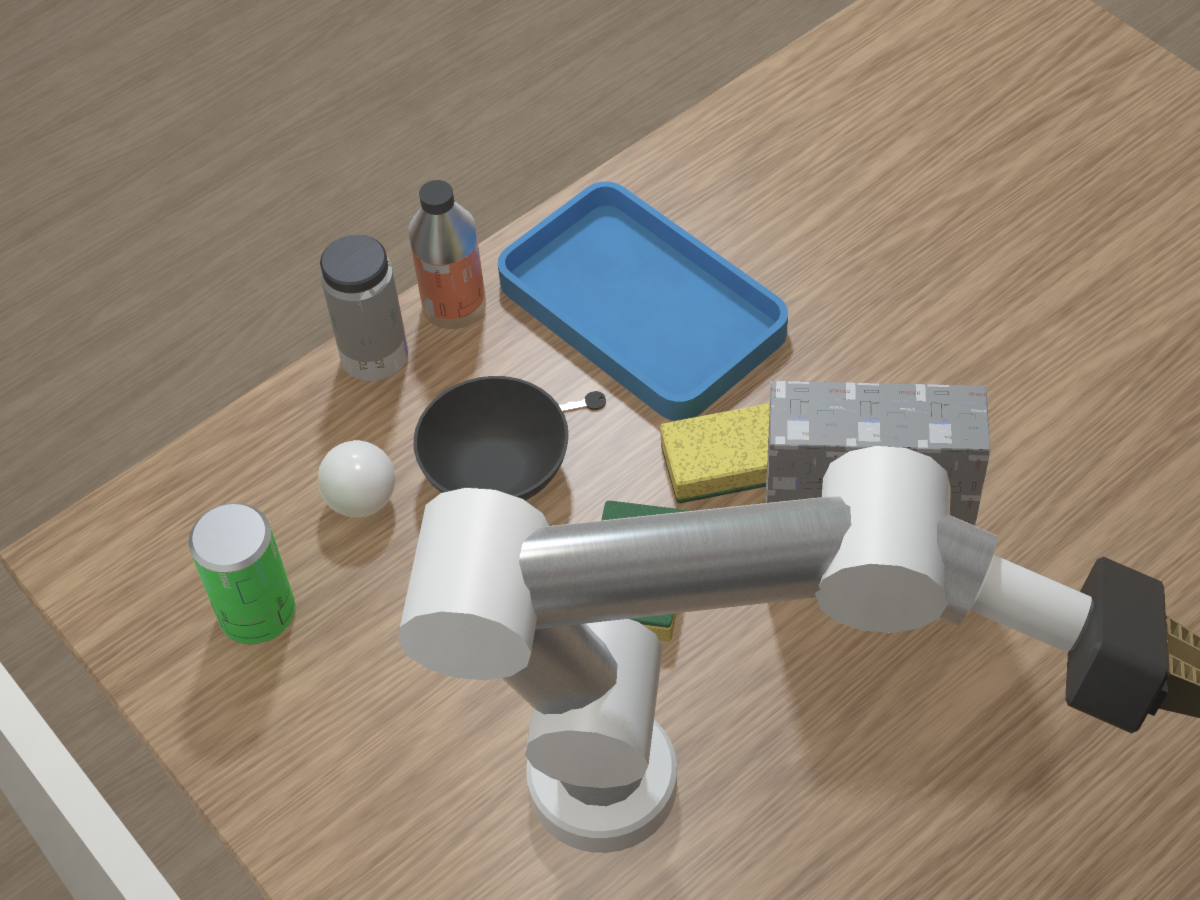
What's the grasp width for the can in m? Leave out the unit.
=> 0.06
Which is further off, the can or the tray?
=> tray
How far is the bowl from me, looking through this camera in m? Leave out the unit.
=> 1.74
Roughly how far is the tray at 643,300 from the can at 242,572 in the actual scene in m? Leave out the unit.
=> 0.49
